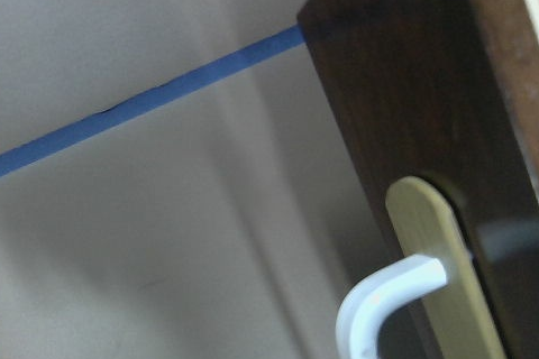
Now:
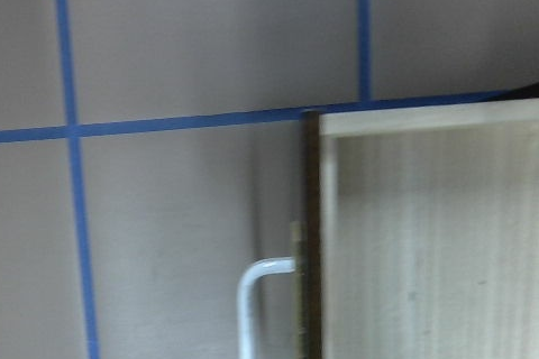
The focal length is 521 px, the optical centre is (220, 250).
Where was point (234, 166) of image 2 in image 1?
[179, 168]
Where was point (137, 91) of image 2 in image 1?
out of view
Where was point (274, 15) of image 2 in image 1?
out of view
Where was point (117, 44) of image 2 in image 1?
out of view
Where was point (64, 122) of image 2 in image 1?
out of view
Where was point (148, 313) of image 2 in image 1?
out of view
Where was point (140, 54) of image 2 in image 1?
out of view
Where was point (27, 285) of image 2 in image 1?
out of view
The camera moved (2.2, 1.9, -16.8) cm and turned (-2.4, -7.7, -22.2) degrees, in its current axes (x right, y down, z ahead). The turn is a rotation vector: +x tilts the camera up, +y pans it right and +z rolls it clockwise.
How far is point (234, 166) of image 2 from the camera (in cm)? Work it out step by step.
Same point in image 1: (179, 168)
Lens distortion: small
Without the rotation = (179, 168) rotated by (2.4, 7.7, 22.2) degrees = (286, 150)
Shift in x = 286 - 234 = 52 px
Pixels from centre = 286 - 220 = 66 px
Depth = (focal length · move right - pixels from centre · move ahead) / shift = (521 · 2.2 - 66 · (-16.8)) / 52 = (1146.2 - (-1108.8)) / 52 = 2255 / 52 = 43.4 cm
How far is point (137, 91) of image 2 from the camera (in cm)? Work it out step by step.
Same point in image 1: out of view, so can't triangulate
Depth ≈ 42.8 cm
